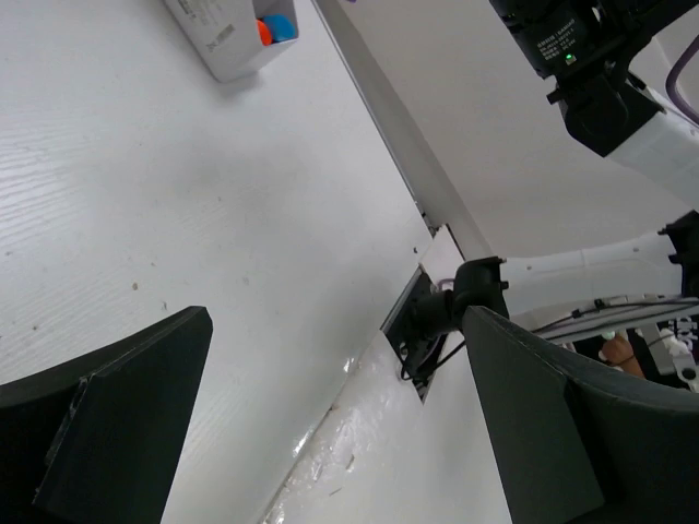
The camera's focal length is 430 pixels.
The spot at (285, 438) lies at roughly 387 mm from the camera.
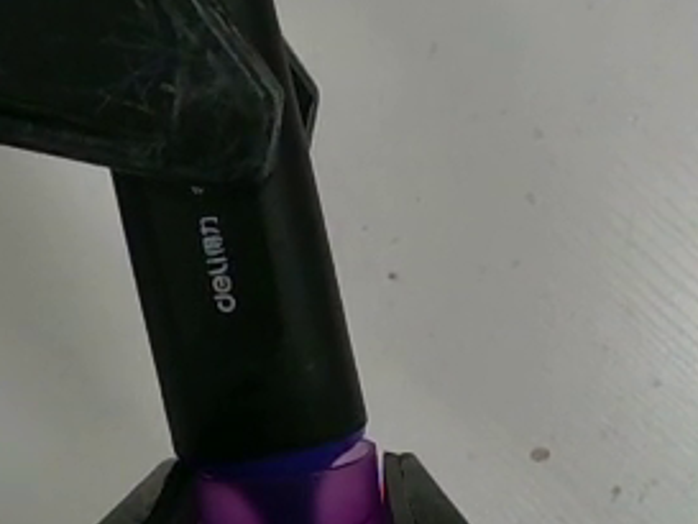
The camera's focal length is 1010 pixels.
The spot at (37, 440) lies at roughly 320 mm from the camera.
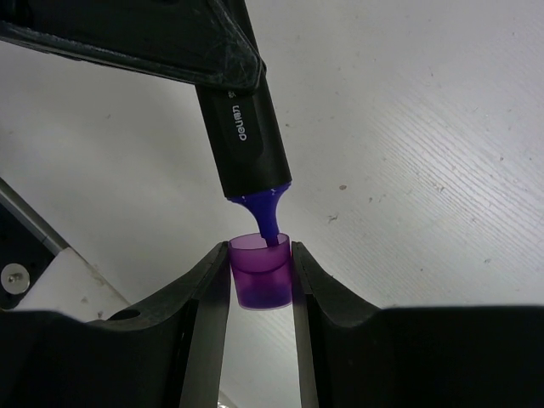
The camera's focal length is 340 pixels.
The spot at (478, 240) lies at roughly 269 mm from the camera.
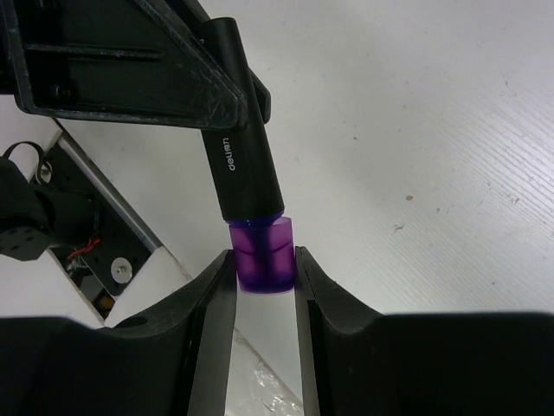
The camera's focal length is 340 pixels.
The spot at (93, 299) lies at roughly 413 mm from the camera.
